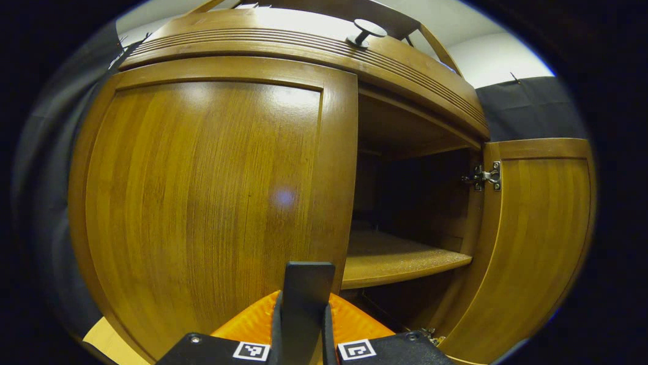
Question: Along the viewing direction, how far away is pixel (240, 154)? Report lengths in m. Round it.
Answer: Roughly 0.13m.

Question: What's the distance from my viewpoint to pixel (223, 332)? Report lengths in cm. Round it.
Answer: Roughly 6cm.

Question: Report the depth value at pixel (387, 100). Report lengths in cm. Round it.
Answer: Roughly 19cm.

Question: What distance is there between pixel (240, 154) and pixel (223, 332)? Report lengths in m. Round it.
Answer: Roughly 0.13m.

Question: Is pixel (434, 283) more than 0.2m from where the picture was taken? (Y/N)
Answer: Y.

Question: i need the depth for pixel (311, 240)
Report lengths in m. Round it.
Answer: Roughly 0.15m.

